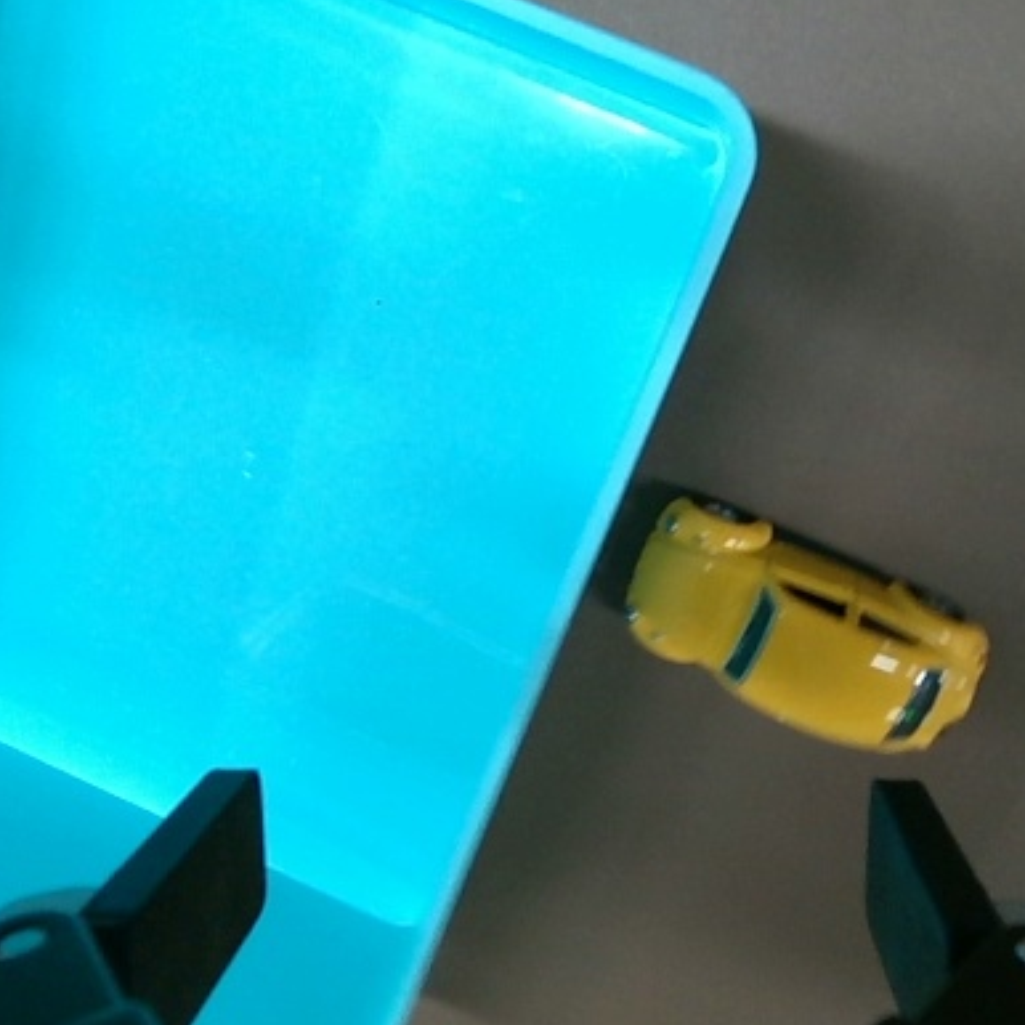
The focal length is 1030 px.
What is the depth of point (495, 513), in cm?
32.5
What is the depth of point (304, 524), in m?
0.338
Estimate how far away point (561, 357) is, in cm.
30.7
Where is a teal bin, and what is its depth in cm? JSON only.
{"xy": [242, 269], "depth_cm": 31.7}
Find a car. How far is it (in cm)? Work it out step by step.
Position in the image: (864, 659)
Edges: (637, 563), (970, 704)
Size in the image = √((970 − 637)² + (704 − 563)²) = 362 px
Physical size ≈ 10.5 cm
Depth = focal length × physical size ÷ size in the image = 1030 × 10.5 ÷ 362 = 29.9 cm
